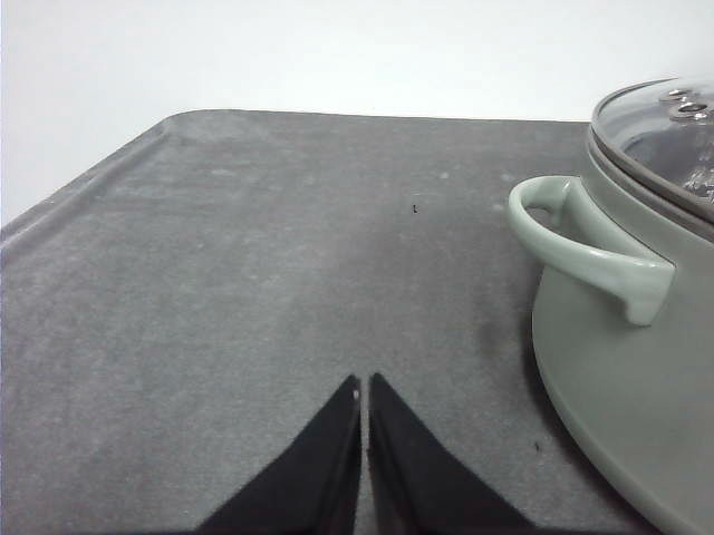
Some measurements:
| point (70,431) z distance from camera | 26cm |
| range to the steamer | 19cm |
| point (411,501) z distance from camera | 7cm |
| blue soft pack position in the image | no blue soft pack in view |
